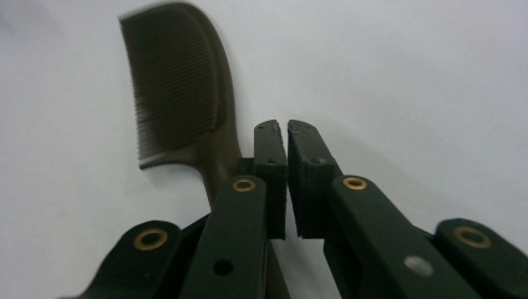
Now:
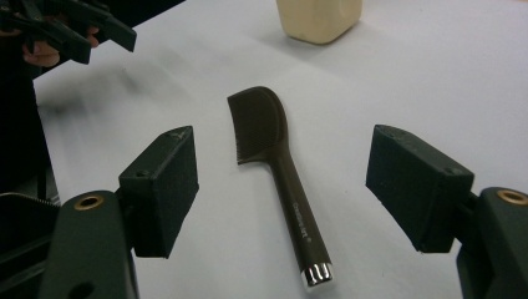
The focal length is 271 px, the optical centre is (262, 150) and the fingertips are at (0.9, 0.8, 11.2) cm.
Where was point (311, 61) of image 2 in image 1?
out of view
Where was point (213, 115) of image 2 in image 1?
[99, 59]
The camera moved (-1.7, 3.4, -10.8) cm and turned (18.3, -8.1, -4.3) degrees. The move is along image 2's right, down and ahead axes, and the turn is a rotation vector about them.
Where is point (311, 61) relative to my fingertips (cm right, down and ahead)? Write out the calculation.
In image 1: out of view, so can't triangulate
Depth by eye ≈ 31.2 cm
Right of the camera = (x − centre x) × depth / focal length = (311 − 262) × 31.2 / 271 = 5.6 cm
Down from the camera = (y − centre y) × depth / focal length = (61 − 150) × 31.2 / 271 = -10.2 cm
From the fingertips = (right, down, depth) − fingertips = (5.6, -10.2, 31.2) − (0.9, 0.8, 11.2) = (4.7, -11.0, 20.0) cm
Between the fingers? no
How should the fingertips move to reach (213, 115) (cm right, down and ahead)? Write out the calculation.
In image 1: (99, 59)
Lens distortion: small
Without the rotation = (99, 59) rotated by (-18.3, 8.1, 4.3) degrees = (158, 143)
Shift in x = 158 − 213 = -55 px
Pixels from centre = 158 − 262 = -104 px
Depth = (focal length × move right − pixels from centre × move ahead) / shift = (271 × (-1.7) − (-104) × (-10.8)) / (-55) = (-460.7 − 1123.2) / (-55) = -1583.9 / (-55) = 28.8 cm
Right of the camera = (x − centre x) × depth / focal length = (213 − 262) × 28.8 / 271 = -5.2 cm
Down from the camera = (y − centre y) × depth / focal length = (115 − 150) × 28.8 / 271 = -3.7 cm
From the fingertips = (right, down, depth) − fingertips = (-5.2, -3.7, 28.8) − (0.9, 0.8, 11.2) = (-6.1, -4.5, 17.6) cm
Between the fingers? no
